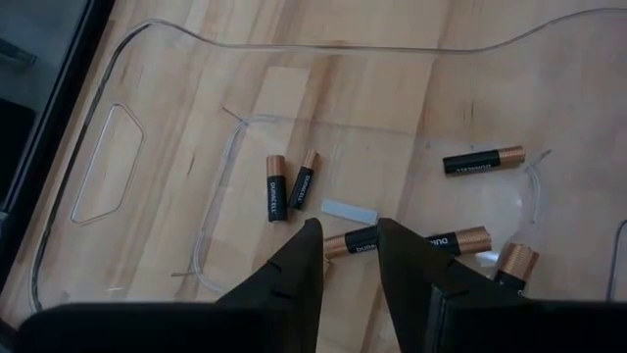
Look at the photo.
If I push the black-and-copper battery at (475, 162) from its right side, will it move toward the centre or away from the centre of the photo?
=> toward the centre
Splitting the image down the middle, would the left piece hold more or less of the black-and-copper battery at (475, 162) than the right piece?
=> less
